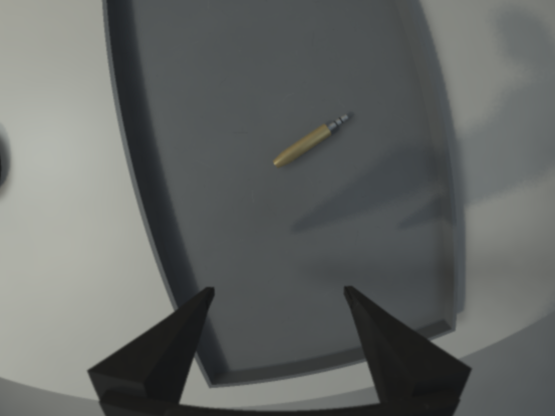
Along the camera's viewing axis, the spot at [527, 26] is fifteen centimetres out.
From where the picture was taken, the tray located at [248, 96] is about sixteen centimetres away.
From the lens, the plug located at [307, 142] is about sixteen centimetres away.
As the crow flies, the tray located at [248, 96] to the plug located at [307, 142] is four centimetres.
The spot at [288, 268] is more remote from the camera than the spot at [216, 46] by three centimetres.
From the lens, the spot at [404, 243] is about eighteen centimetres away.
